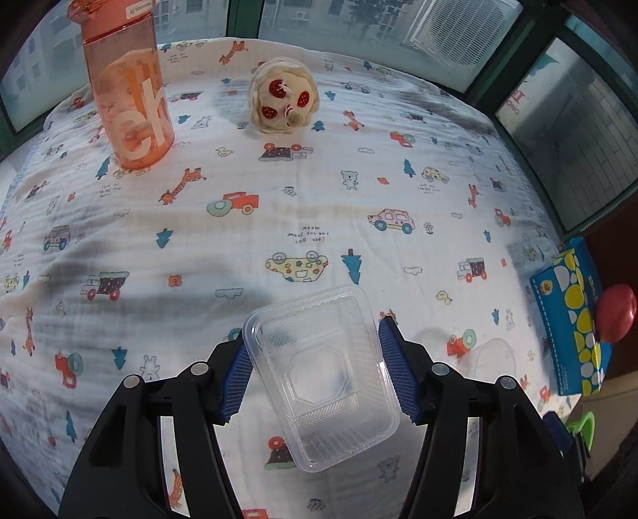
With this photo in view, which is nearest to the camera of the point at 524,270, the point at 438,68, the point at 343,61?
the point at 524,270

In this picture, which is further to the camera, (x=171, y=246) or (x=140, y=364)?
(x=171, y=246)

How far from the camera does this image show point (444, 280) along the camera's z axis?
0.231 meters

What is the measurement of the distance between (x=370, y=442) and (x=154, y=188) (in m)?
0.277

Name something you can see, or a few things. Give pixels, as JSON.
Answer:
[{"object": "orange bottle", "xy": [128, 92]}, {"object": "clear plastic tray", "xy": [323, 383]}]

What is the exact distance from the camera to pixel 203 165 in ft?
0.715

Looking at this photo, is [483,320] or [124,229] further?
[483,320]

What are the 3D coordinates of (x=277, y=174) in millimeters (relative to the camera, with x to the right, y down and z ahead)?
(-43, -84, 233)

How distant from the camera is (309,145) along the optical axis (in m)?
0.261

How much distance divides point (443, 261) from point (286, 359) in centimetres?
19.4

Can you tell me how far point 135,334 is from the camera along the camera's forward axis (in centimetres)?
14.4

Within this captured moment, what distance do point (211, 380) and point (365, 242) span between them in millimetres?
184

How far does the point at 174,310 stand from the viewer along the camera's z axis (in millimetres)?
161

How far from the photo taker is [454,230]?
26.4 centimetres

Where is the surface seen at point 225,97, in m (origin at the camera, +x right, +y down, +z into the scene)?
(-0.133, -0.224, 0.271)

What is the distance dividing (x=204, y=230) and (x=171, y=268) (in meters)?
0.043

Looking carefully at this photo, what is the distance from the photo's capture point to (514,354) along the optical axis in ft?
0.707

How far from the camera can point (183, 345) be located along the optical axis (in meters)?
0.153
